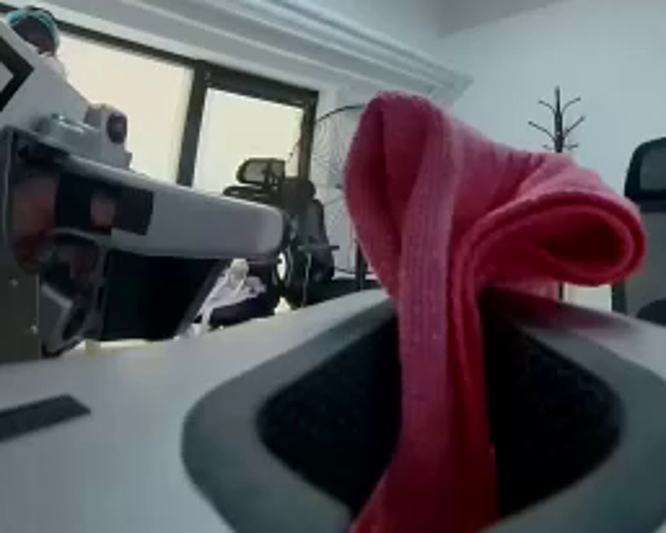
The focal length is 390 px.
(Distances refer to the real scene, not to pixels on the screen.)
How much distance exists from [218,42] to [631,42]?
2.733 metres

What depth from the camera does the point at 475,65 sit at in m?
2.764

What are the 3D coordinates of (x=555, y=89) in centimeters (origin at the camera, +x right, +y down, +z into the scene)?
(150.9, -114.5, 218.7)

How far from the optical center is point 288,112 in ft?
9.453

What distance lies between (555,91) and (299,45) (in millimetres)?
1850

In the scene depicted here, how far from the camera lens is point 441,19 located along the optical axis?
296.5 centimetres

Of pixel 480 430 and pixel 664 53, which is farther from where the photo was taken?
pixel 664 53

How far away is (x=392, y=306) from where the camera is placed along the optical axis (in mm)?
100

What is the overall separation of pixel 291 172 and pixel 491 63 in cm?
181.1

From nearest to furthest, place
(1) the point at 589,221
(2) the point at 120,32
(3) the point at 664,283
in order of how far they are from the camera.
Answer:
(1) the point at 589,221, (3) the point at 664,283, (2) the point at 120,32

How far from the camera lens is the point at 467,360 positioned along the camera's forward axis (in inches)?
3.90

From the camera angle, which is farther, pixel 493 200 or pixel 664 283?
pixel 664 283

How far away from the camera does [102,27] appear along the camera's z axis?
2.039 m

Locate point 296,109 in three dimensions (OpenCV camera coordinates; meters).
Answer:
(-0.320, -1.158, 2.902)

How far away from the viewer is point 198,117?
99.85 inches

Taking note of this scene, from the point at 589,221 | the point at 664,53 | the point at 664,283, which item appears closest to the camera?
the point at 589,221

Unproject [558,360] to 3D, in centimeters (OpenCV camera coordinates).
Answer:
(4.3, 2.2, 7.5)

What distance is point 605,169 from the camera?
6.526 ft

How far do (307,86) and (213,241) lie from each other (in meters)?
2.924

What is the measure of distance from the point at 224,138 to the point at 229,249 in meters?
2.724

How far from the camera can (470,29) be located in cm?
277.2

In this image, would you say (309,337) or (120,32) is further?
(120,32)

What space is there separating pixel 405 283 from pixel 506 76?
10.113 feet
